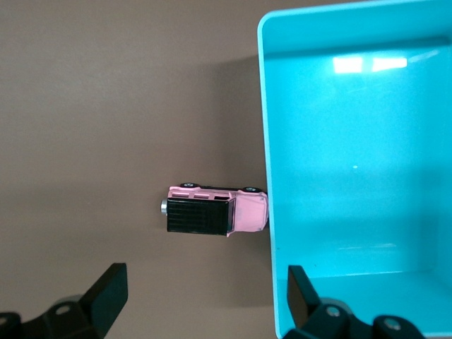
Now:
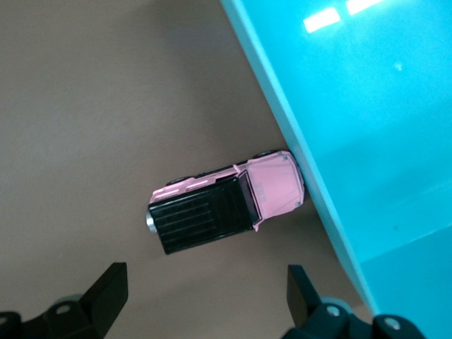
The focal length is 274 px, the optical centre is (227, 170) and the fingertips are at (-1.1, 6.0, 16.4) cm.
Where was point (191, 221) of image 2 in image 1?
[190, 217]
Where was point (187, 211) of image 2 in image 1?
[191, 211]
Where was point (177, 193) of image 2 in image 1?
[188, 196]
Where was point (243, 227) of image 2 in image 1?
[220, 232]
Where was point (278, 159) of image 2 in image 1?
[257, 198]
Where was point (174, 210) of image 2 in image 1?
[183, 207]
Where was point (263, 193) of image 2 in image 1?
[240, 215]
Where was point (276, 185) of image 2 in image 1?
[250, 213]
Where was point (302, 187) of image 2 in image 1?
[266, 220]
